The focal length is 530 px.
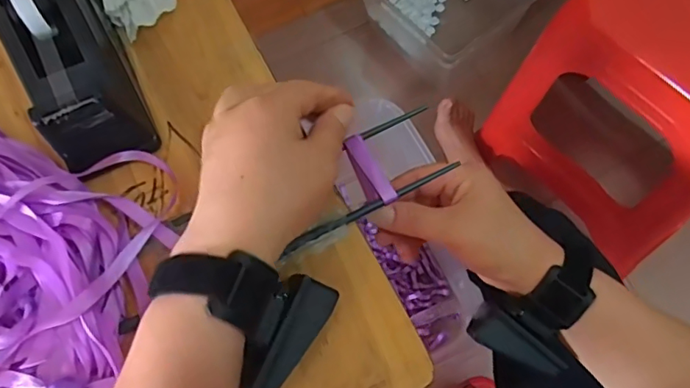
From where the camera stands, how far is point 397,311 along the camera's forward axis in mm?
321

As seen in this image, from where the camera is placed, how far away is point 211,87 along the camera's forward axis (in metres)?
0.39

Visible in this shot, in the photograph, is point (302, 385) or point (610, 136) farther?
point (610, 136)

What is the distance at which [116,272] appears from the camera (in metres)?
0.32

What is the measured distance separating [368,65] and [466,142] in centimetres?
39.0

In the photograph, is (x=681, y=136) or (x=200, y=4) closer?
(x=200, y=4)

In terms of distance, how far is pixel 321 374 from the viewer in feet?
1.03

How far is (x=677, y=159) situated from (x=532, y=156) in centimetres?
27.8

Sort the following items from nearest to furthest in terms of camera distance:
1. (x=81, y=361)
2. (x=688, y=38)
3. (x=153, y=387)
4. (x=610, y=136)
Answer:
1. (x=153, y=387)
2. (x=81, y=361)
3. (x=688, y=38)
4. (x=610, y=136)

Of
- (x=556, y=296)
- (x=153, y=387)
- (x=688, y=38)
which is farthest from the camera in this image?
(x=688, y=38)

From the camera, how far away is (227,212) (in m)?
0.27

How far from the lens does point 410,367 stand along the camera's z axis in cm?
31.0

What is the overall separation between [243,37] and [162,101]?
0.08m

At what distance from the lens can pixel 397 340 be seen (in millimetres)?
314

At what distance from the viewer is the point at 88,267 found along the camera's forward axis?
321mm

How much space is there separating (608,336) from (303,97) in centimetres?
25.5

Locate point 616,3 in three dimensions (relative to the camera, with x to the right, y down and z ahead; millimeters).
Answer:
(361, -253, 685)

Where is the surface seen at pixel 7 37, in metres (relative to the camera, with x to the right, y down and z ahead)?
(-0.208, -0.097, 0.340)

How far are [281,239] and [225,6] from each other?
0.23 metres

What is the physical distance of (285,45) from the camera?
48.69 inches

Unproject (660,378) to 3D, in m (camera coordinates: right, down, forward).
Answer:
(0.209, 0.122, 0.335)

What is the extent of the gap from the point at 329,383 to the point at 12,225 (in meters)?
0.21

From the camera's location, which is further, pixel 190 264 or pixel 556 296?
pixel 556 296
